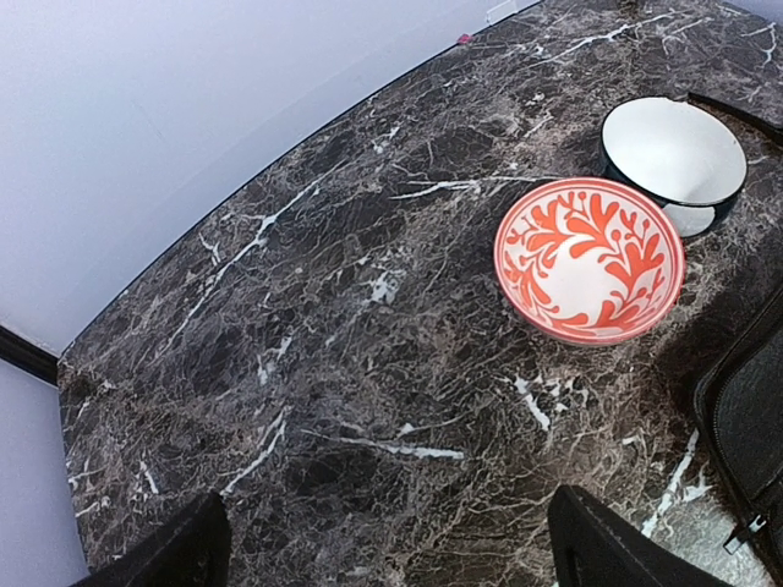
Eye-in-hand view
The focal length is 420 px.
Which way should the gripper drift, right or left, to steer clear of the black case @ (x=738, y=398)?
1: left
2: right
1
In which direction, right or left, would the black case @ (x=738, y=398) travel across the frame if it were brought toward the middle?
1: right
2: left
2
